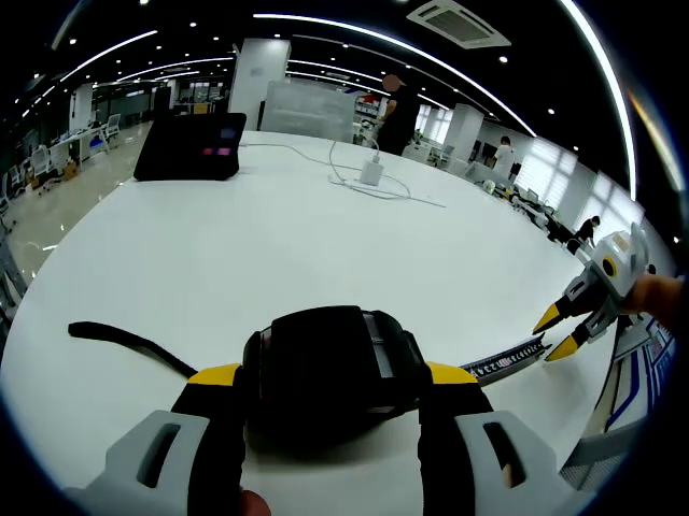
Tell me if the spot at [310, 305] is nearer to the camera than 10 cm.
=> Nope
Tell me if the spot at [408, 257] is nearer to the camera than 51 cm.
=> Yep
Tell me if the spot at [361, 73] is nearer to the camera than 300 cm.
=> Nope
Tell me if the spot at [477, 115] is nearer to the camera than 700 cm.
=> Yep
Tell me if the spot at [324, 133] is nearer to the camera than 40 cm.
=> Nope
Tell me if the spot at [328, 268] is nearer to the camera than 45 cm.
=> Yep
